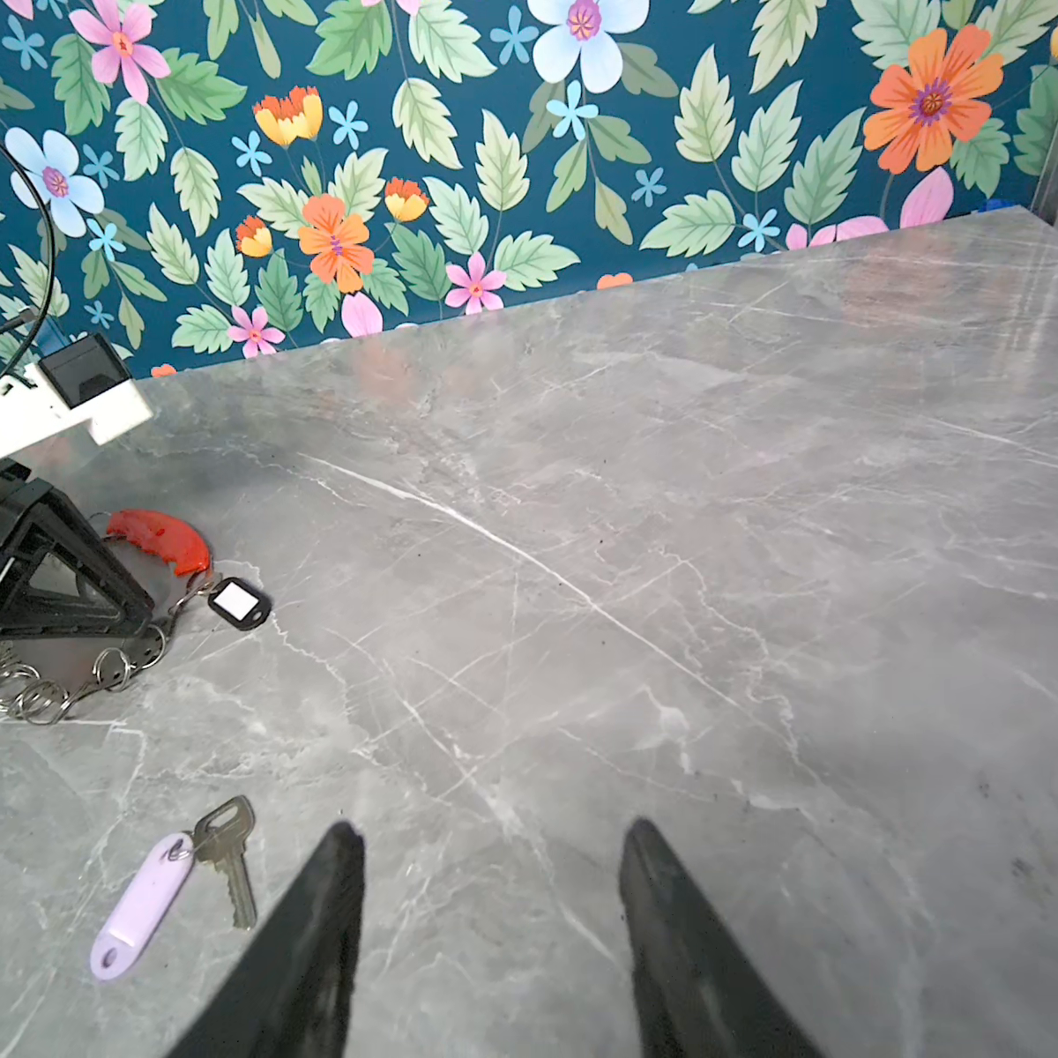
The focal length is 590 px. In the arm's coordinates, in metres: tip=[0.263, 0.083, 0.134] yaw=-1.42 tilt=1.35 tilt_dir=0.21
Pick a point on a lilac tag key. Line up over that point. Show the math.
Lilac tag key: at (140, 902)
Going straight down, the gripper lands at: (598, 1039)
Gap right in the image ≈ -0.174 m
Gap up in the image ≈ 0.048 m
Image right, in the arm's axes = (cos(yaw), sin(yaw)) = (cos(-1.42), sin(-1.42)) = (0.150, -0.989)
Image up, in the arm's axes = (-sin(yaw), cos(yaw)) = (0.989, 0.150)
Move = gap right × image right + gap up × image up = -0.174 × (0.150, -0.989) + 0.048 × (0.989, 0.150) = (0.021, 0.179) m
New position = tip + move = (0.263, 0.083) + (0.021, 0.179) = (0.284, 0.262) m
Length of the move = √(0.021² + 0.179²) = 0.180 m
Lined up to begin with (within 0.02 m)? 0.180 ≥ 0.02, so no
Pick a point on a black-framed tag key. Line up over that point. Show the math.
Black-framed tag key: at (237, 602)
Going straight down, the gripper lands at: (598, 1039)
Gap right in the image ≈ -0.178 m
Gap up in the image ≈ 0.192 m
Image right, in the arm's axes = (cos(yaw), sin(yaw)) = (cos(-1.42), sin(-1.42)) = (0.150, -0.989)
Image up, in the arm's axes = (-sin(yaw), cos(yaw)) = (0.989, 0.150)
Move = gap right × image right + gap up × image up = -0.178 × (0.150, -0.989) + 0.192 × (0.989, 0.150) = (0.163, 0.205) m
New position = tip + move = (0.263, 0.083) + (0.163, 0.205) = (0.426, 0.288) m
Length of the move = √(0.163² + 0.205²) = 0.262 m
Lined up to begin with (within 0.02 m)? 0.262 ≥ 0.02, so no
